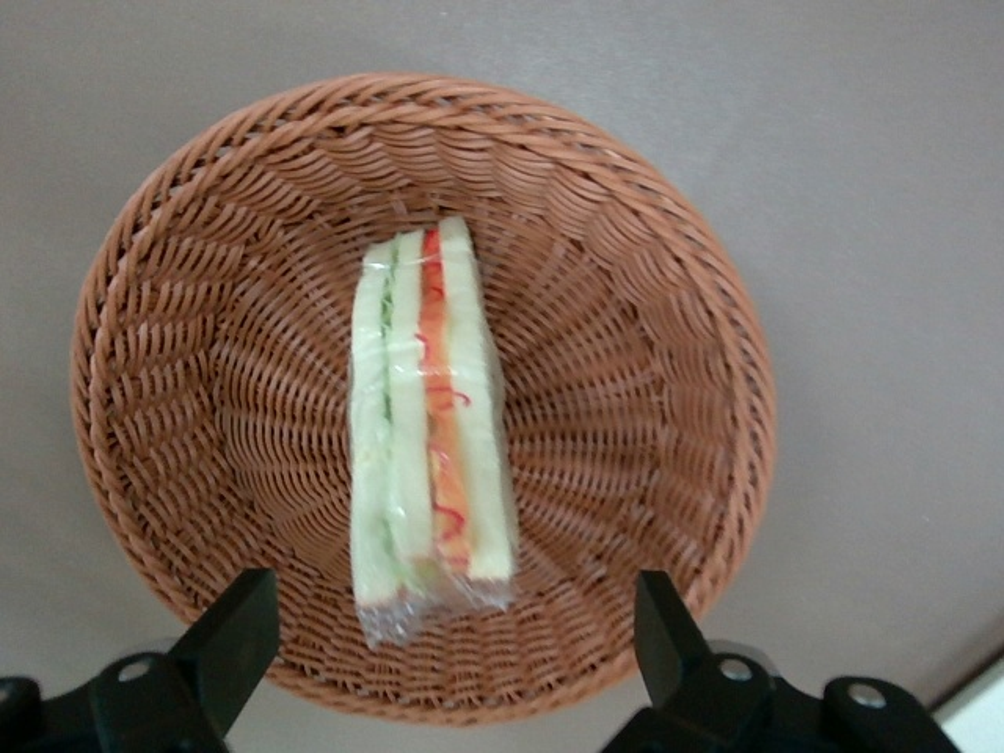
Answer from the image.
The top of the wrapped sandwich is 0.134 m above the tabletop.
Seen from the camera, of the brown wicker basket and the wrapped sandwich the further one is the brown wicker basket.
